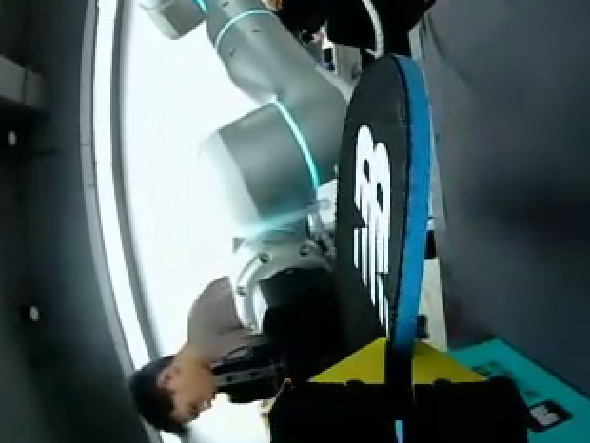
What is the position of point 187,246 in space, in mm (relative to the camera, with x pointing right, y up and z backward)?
(-865, -203, -3138)

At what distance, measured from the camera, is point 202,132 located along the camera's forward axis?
305.1 centimetres

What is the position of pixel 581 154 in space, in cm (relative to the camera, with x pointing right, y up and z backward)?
(30.8, 7.0, -35.3)

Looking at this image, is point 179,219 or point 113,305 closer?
point 113,305

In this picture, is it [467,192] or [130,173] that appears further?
[130,173]

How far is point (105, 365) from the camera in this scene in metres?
2.861

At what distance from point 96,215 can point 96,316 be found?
0.770 m

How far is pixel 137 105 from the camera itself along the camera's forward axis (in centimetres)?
304.8

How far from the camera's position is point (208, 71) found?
9.864ft

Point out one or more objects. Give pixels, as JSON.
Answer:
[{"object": "insole", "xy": [383, 196]}]

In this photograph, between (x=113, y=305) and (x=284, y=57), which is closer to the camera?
(x=284, y=57)

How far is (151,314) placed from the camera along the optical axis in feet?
10.512

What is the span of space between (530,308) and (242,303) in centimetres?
43.2

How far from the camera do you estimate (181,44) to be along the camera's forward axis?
2.991 metres

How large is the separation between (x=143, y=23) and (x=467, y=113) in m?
3.208

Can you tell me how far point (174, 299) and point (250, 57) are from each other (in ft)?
9.953

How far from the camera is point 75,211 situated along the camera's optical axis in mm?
2796

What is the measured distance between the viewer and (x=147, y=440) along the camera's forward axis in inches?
114.78
